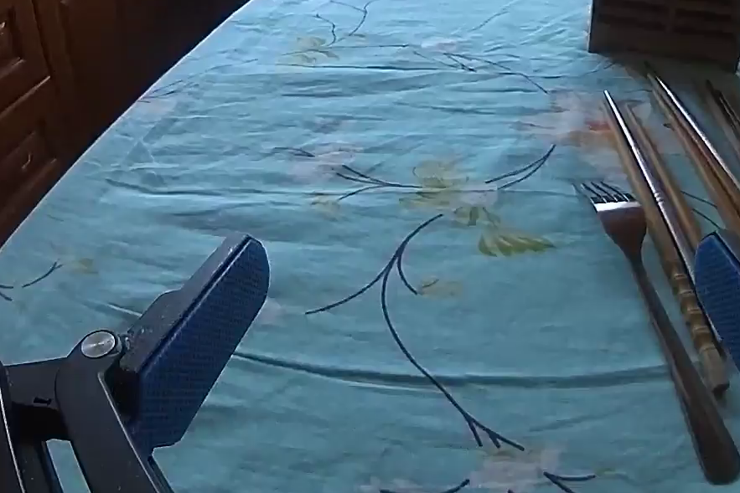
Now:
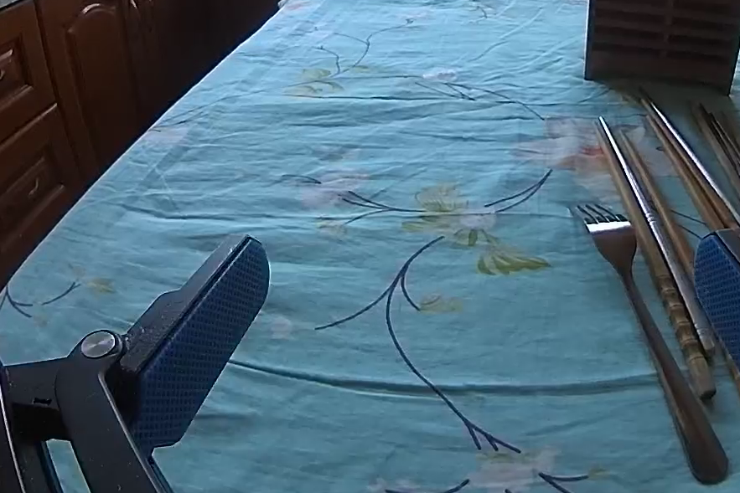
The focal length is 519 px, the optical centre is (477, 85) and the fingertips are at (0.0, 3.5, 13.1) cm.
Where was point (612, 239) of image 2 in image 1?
[620, 220]
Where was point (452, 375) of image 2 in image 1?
[452, 365]
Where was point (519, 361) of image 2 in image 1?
[522, 350]
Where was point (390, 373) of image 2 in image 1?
[386, 363]
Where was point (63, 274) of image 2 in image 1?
[44, 254]
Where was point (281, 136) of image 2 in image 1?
[273, 106]
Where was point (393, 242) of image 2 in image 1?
[389, 220]
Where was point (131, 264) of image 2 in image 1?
[115, 242]
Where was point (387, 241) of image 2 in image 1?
[383, 219]
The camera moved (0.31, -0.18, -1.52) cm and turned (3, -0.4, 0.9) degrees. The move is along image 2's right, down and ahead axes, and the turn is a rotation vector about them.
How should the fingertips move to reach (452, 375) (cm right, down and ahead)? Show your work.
Match in image 1: (452, 365)
Lens distortion: too large to triangulate
Estimated depth ≈ 17.9 cm
Right of the camera ≈ -1.0 cm
Down from the camera ≈ 11.3 cm
From the fingertips = (right, down, depth) - fingertips = (-1.0, 11.3, 17.9) - (0.0, 3.5, 13.1) = (-1.0, 7.8, 4.8) cm
Between the fingers? no
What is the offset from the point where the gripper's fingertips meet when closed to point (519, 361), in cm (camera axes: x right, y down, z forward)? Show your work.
Match in image 1: (522, 350)
Lens distortion: too large to triangulate
Estimated depth ≈ 18.7 cm
Right of the camera ≈ 1.7 cm
Down from the camera ≈ 11.1 cm
From the fingertips = (right, down, depth) - fingertips = (1.7, 11.1, 18.7) - (0.0, 3.5, 13.1) = (1.7, 7.6, 5.6) cm
Between the fingers? no
